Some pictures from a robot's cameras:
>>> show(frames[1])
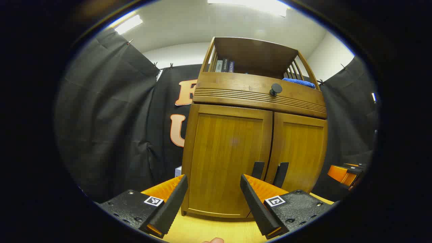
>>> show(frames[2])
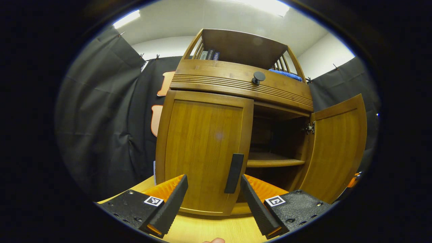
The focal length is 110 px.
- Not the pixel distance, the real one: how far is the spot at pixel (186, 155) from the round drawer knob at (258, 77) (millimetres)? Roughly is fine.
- 321 mm.
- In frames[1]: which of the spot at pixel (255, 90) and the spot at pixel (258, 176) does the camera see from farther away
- The spot at pixel (255, 90).
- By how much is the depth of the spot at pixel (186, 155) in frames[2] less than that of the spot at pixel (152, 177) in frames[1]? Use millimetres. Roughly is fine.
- 508 mm.
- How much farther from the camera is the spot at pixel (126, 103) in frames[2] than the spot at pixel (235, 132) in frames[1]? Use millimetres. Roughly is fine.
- 392 mm.
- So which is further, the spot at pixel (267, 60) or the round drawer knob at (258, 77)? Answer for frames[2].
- The spot at pixel (267, 60).
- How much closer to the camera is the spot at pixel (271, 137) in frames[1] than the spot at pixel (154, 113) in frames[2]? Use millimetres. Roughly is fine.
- 526 mm.
